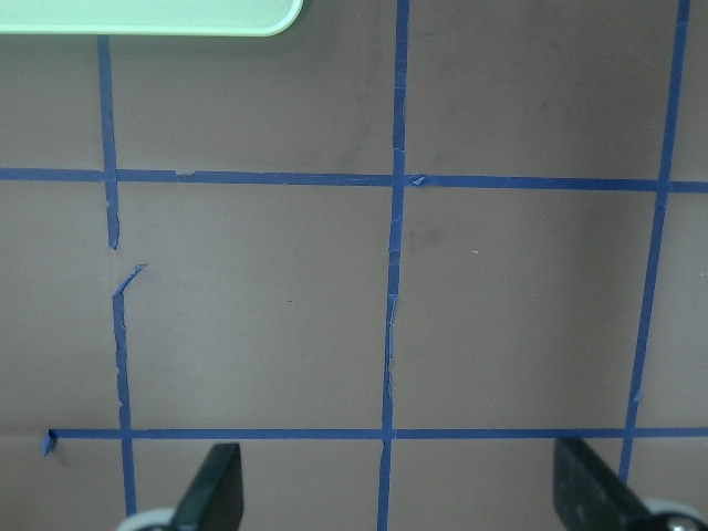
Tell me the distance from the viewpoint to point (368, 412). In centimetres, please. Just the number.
49.1

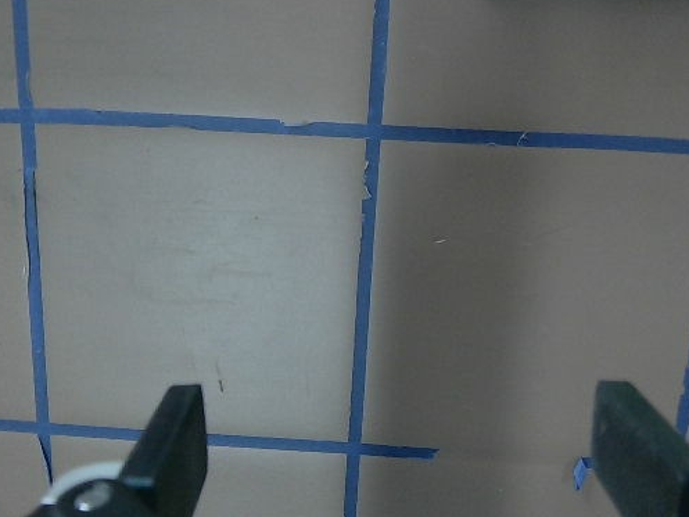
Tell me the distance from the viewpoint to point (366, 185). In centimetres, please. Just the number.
44.5

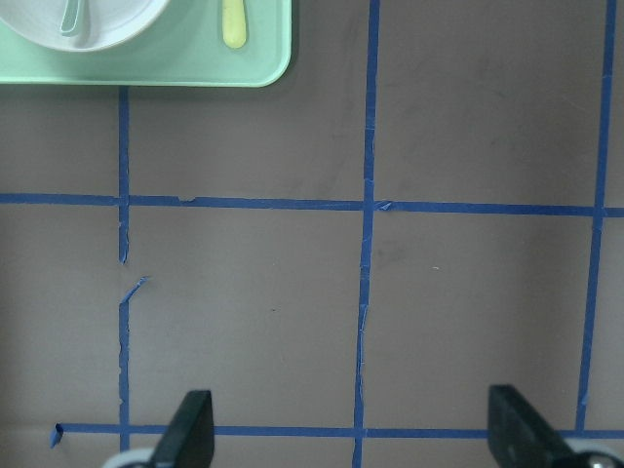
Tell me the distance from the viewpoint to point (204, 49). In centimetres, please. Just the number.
44.1

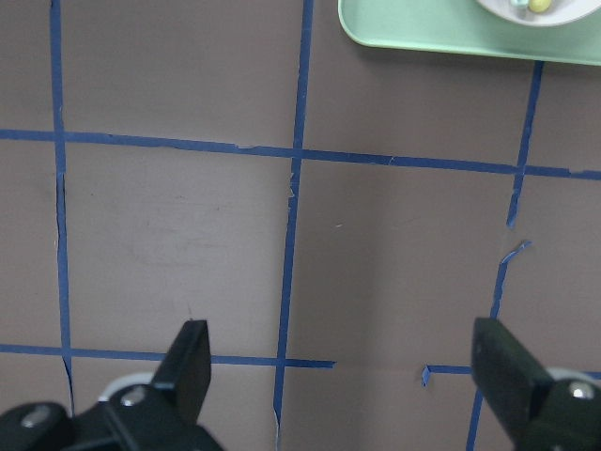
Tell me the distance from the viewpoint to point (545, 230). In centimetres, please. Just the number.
48.6

